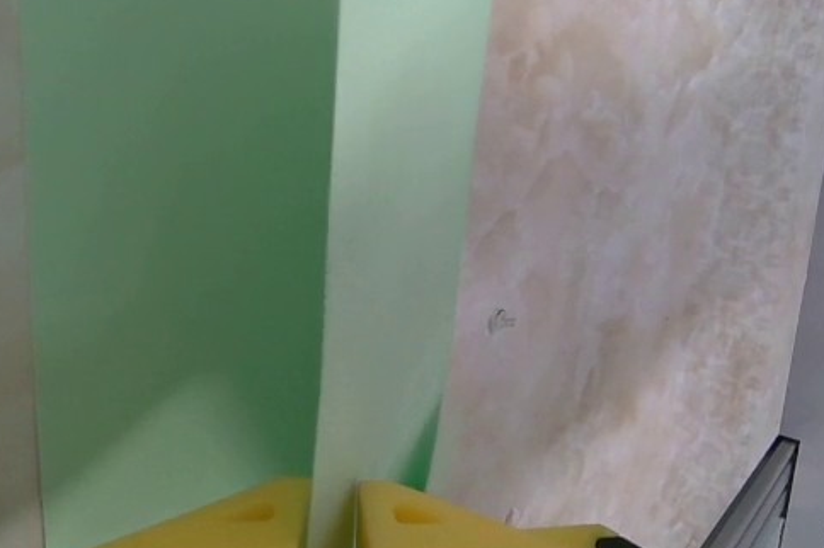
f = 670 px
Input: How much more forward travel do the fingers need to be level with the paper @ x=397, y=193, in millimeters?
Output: 68
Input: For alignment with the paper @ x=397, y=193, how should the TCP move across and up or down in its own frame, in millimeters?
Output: right: 13, up: 23
